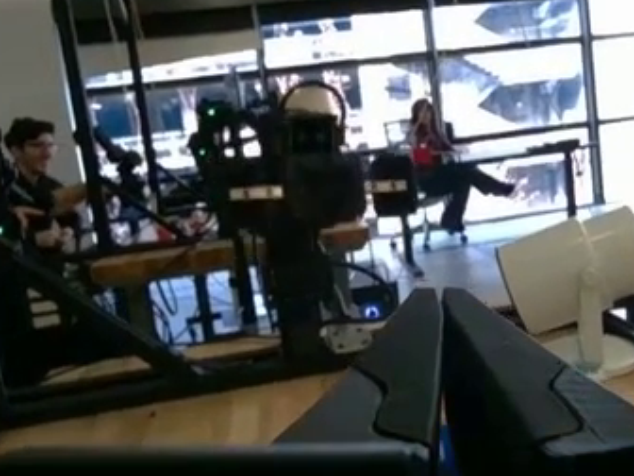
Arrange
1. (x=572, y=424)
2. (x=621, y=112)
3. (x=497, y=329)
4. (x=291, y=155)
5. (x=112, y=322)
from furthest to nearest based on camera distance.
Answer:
(x=621, y=112), (x=112, y=322), (x=291, y=155), (x=497, y=329), (x=572, y=424)

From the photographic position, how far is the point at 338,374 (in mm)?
742

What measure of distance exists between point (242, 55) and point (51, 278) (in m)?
3.806

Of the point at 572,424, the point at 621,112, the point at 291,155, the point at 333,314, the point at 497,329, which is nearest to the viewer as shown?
the point at 572,424

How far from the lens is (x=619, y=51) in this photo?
4186mm

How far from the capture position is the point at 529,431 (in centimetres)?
5.9

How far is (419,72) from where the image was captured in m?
4.291

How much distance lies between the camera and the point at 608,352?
0.642 m

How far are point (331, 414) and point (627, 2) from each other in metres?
4.951

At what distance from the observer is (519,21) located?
420.6 centimetres

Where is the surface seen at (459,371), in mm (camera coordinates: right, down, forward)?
(20, 19, 87)

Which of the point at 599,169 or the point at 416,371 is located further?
the point at 599,169

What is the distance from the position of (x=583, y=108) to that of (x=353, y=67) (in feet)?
5.600

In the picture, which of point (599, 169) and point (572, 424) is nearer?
point (572, 424)

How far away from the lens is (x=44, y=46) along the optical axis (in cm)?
350.7

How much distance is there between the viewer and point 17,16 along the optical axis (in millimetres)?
3494

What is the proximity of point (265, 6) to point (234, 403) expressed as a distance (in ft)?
13.145

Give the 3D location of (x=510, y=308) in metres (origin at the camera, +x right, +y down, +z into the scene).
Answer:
(0.257, 0.094, 0.794)

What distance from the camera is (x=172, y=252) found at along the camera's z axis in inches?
69.81

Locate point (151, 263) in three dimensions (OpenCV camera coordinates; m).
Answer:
(-0.440, 0.067, 1.735)

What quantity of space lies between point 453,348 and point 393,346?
0.012 metres

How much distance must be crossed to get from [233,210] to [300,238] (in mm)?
164

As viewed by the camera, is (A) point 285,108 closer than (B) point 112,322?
Yes
